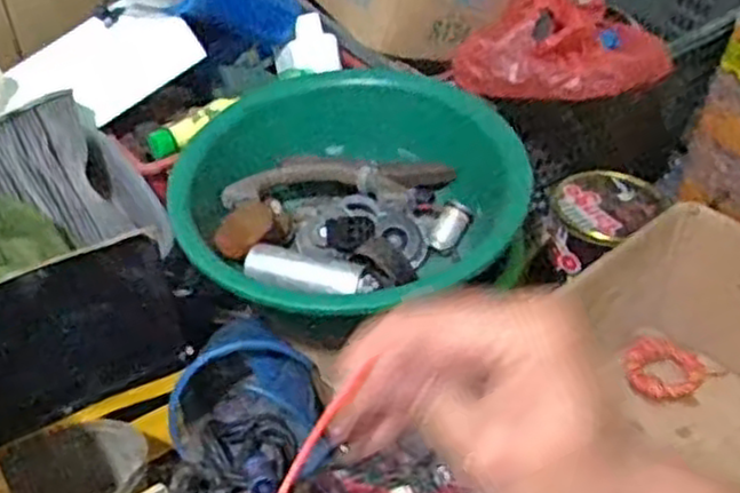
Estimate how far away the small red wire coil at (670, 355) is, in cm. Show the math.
Edge pixels: (623, 369), (709, 369)
Physical size ≈ 10.9 cm
Size in the image = 709 - 623 = 86 px
Focal length ≈ 820 px
Depth = focal length · physical size / size in the image = 820 · 10.9 / 86 = 103.9 cm
